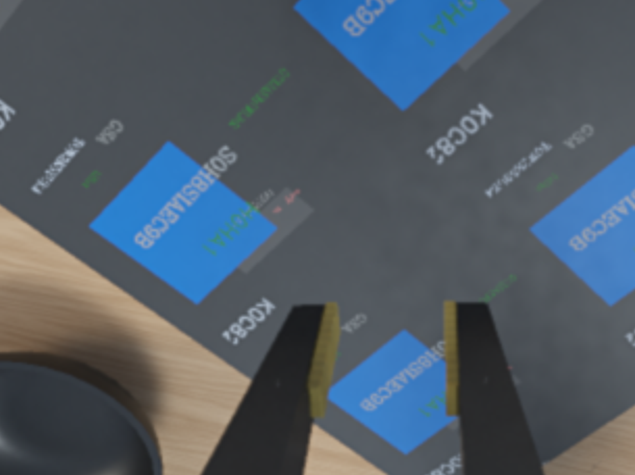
Guess how far the bowl at (30, 448) is from the lens.
Answer:
29.8 cm
Would you say the spot at (500, 30) or the spot at (361, 292) is farther from the camera?
Answer:
the spot at (361, 292)
How much distance separates the camera from the book at (319, 59)?
Answer:
17.6 cm
At what distance from the camera does the spot at (319, 63) appear?
Answer:
17.7 cm
Estimate how far from the lens the spot at (169, 134) is.
Answer:
19.4 cm
Can you measure the spot at (500, 30) to the bowl at (30, 448)?
Answer:
24.3 cm
